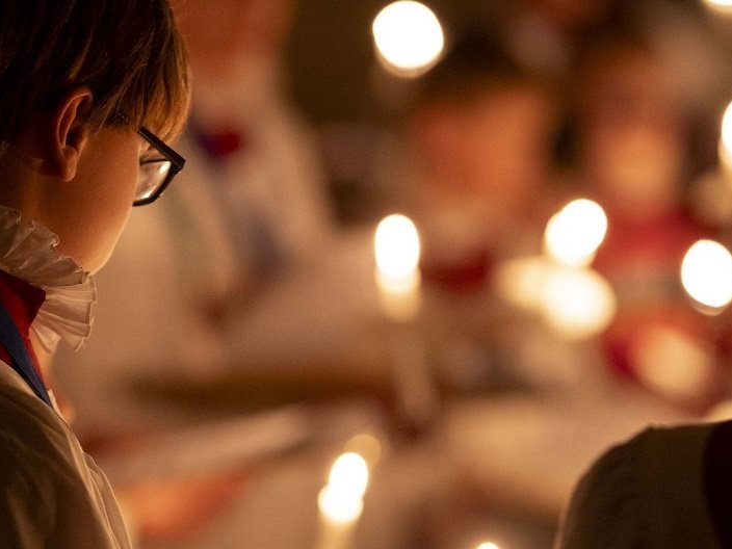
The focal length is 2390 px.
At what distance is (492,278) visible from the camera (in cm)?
585

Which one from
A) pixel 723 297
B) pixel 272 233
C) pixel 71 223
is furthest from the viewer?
pixel 272 233

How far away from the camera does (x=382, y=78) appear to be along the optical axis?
6.76m

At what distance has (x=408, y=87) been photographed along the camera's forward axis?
6.38 metres

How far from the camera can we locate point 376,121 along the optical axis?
6.67 m

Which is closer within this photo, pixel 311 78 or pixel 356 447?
pixel 356 447

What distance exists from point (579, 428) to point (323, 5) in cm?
201

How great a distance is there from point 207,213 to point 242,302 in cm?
31

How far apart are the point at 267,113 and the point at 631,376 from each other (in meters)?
1.31

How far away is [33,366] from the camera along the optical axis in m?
1.71

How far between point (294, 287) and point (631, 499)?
14.3ft

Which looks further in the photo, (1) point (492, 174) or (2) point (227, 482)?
(1) point (492, 174)

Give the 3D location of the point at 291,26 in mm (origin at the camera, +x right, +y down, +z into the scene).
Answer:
(-206, -687, 6603)

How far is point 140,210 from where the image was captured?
5322mm

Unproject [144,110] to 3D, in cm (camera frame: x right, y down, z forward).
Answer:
(-17, -12, 181)

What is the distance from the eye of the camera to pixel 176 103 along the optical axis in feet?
6.17

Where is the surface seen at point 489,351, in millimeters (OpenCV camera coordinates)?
(293, 184, 5676)

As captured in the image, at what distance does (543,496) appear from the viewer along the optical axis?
512 cm

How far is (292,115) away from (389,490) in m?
1.48

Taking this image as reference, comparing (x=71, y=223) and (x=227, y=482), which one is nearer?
(x=71, y=223)

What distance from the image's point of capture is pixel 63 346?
5000 mm

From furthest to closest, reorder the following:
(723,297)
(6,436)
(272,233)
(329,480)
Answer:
(272,233)
(329,480)
(723,297)
(6,436)

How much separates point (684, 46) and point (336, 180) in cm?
101
